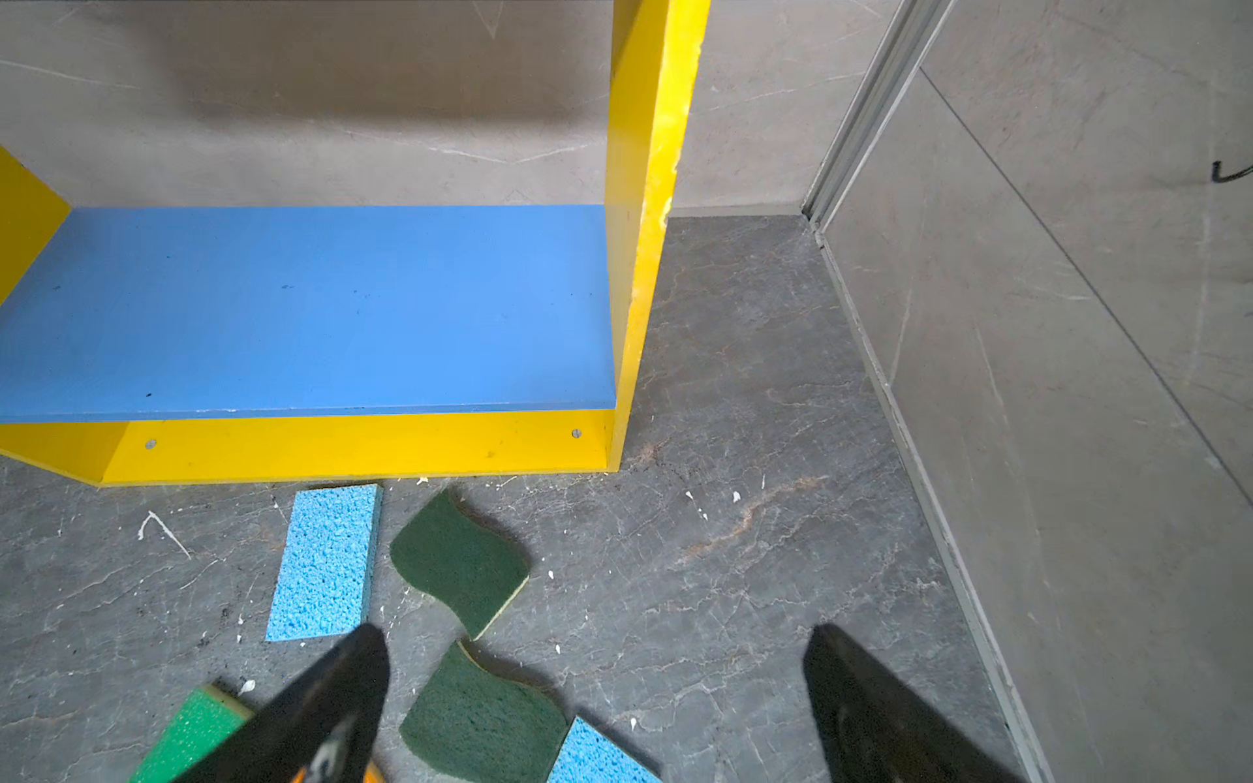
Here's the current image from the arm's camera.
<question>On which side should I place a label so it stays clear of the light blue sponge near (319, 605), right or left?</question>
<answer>Right</answer>
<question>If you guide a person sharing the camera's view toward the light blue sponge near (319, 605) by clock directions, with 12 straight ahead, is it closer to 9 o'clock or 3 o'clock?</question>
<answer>9 o'clock</answer>
